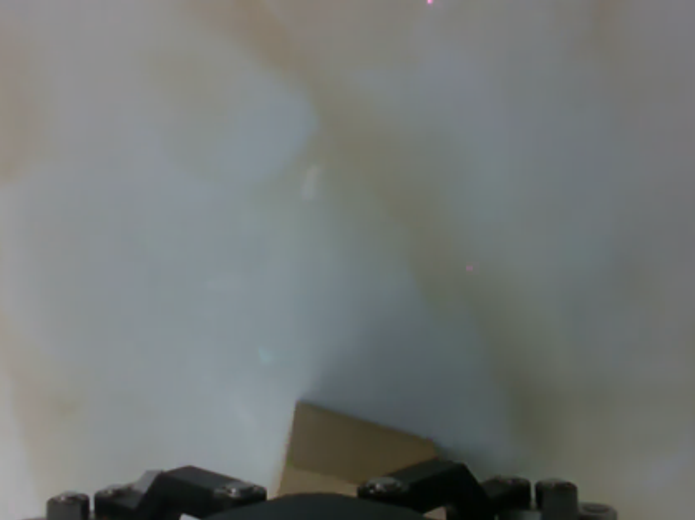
What is the depth value of the point at (390, 484) in inches?

around 5.8 inches

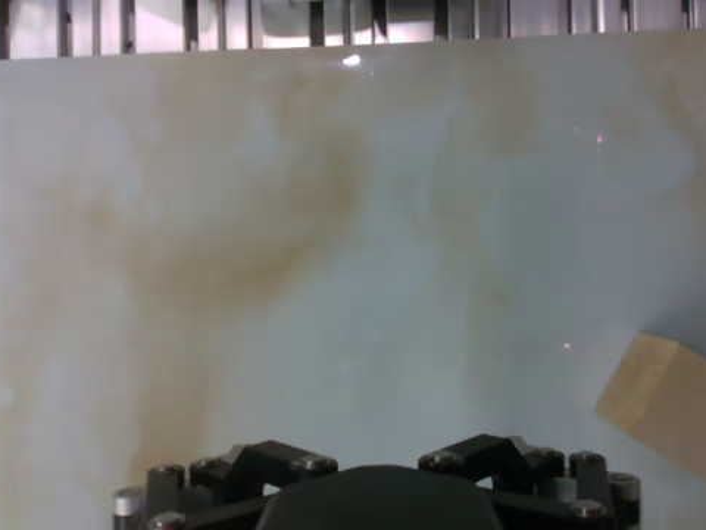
What is the depth value of the point at (575, 162) in inches?

around 16.2 inches

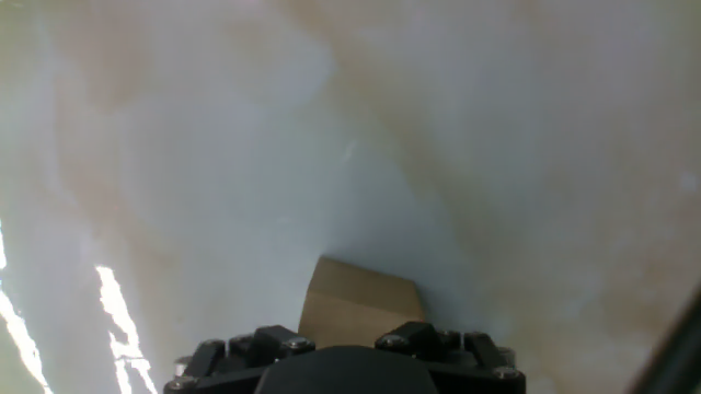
What is the depth value of the point at (533, 222) in inches?

around 11.2 inches

